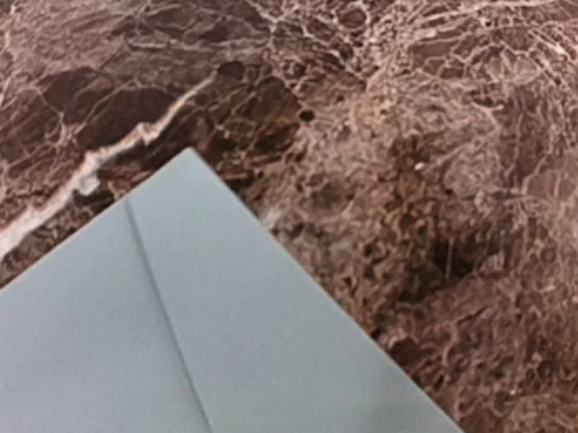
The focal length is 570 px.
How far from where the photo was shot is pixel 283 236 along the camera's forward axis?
0.117m

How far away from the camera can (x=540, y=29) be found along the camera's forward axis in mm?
151

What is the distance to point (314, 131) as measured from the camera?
4.98 inches

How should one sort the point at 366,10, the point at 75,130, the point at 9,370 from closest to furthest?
the point at 9,370
the point at 75,130
the point at 366,10

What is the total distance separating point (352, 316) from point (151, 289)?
0.040 metres

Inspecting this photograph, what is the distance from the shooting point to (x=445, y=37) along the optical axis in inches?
5.63

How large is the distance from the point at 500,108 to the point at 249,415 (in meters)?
0.096

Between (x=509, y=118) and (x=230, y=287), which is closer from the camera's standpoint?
(x=230, y=287)

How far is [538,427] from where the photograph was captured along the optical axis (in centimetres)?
10.9

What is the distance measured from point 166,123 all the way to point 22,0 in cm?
5.5

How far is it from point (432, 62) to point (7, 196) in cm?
10.6

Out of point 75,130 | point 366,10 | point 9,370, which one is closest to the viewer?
point 9,370

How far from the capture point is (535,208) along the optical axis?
0.421 feet

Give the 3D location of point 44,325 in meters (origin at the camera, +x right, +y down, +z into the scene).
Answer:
(-0.047, 0.021, 0.102)

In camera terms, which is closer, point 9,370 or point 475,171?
point 9,370

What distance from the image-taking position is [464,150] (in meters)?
0.131

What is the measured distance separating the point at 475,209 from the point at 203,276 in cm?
6.3

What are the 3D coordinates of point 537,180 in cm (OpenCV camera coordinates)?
(6.1, -0.9, 13.1)

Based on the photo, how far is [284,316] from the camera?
4.34 inches

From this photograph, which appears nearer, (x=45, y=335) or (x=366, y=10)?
(x=45, y=335)

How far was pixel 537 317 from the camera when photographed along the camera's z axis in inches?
4.66

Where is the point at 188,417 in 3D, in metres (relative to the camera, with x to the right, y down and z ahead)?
(-0.019, 0.037, 0.101)

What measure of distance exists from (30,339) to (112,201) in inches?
1.29
